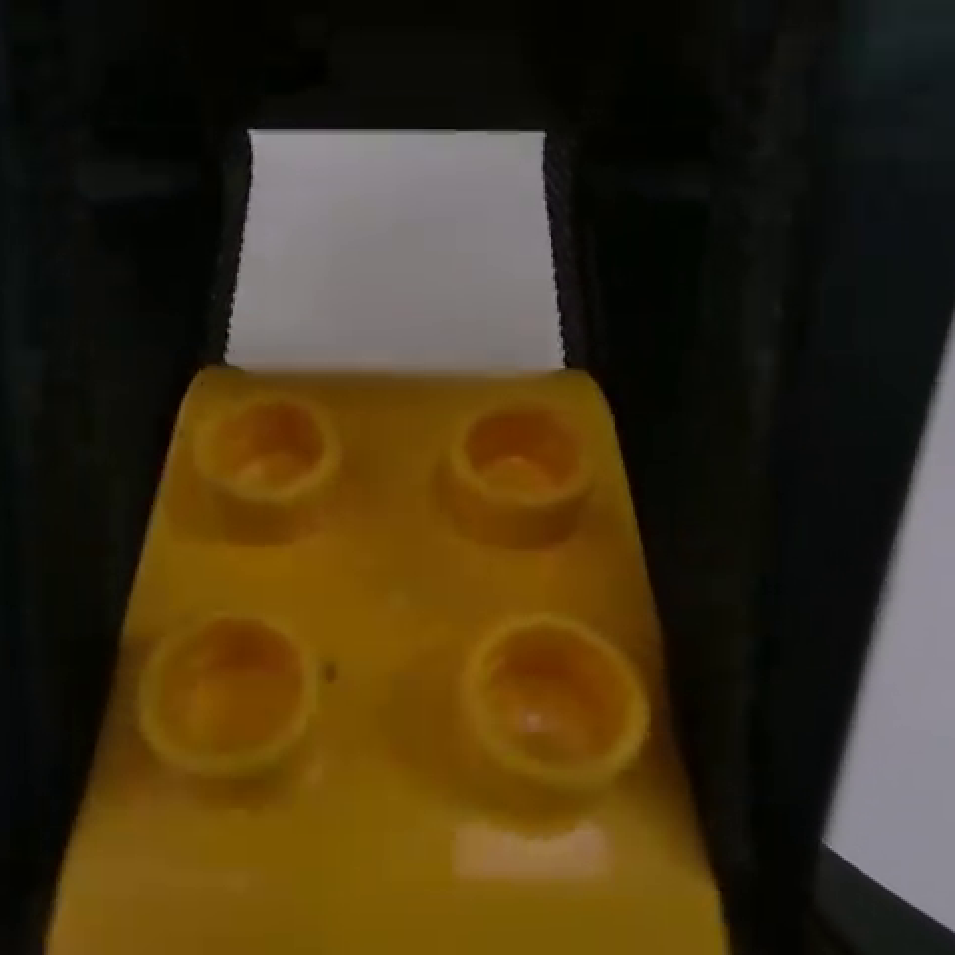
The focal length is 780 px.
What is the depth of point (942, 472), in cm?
13.4
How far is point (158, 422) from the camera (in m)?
0.062
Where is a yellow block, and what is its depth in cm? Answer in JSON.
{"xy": [388, 737], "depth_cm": 4.4}
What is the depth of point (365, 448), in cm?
5.4
